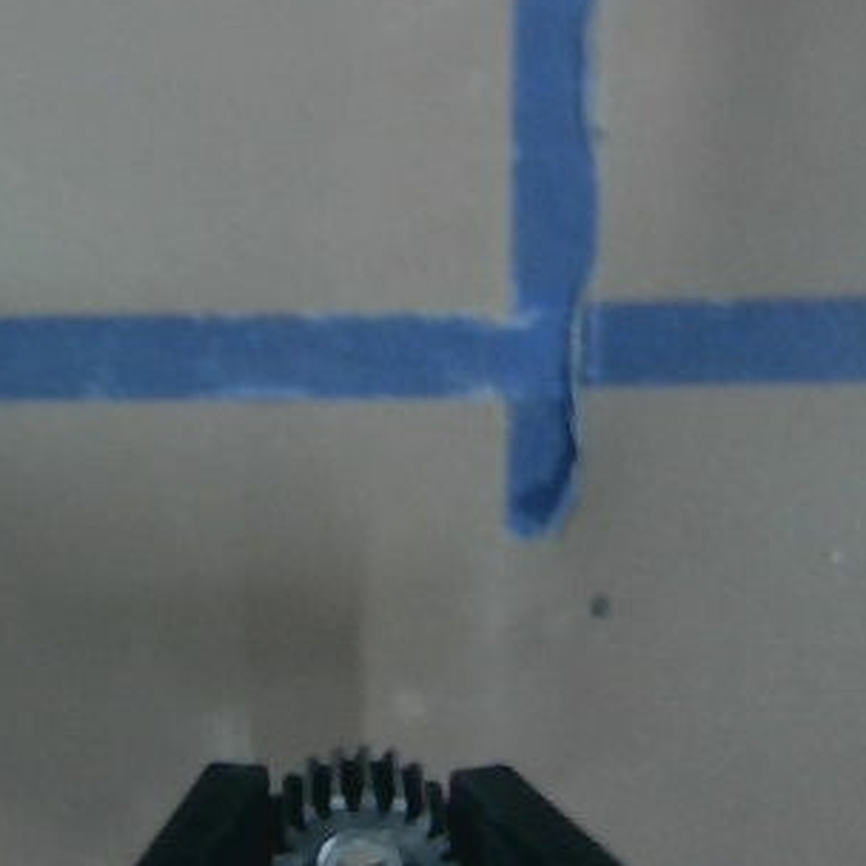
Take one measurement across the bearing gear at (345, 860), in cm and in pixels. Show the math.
True size ≈ 1.9 cm
Endpoints: (274, 860), (454, 860)
Size in the image = 454 − 274 = 180 px
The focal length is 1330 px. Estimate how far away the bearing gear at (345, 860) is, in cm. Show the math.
Depth = focal length × true size / size in the image = 1330 × 1.9 / 180 = 14.0 cm
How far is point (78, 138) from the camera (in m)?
0.15
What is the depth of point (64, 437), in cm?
16.0
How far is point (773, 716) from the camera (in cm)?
17.2
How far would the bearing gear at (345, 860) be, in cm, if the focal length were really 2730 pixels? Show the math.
Depth = focal length × true size / size in the image = 2730 × 1.9 / 180 = 28.8 cm
